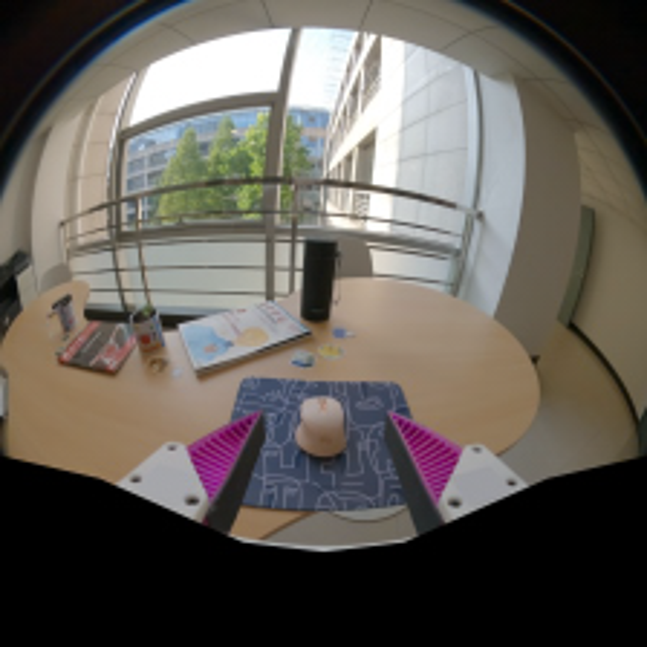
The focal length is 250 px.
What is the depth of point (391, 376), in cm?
49.9
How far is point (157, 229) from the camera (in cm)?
160.2
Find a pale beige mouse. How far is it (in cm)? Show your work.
Position in the image: (322, 434)
Edges: (298, 426), (342, 426)
Size in the image = 342 - 298 = 44 px
True size ≈ 6.1 cm
Distance from the camera = focal length × true size / size in the image = 250 × 6.1 / 44 = 34.7 cm
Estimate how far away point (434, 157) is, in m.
2.023
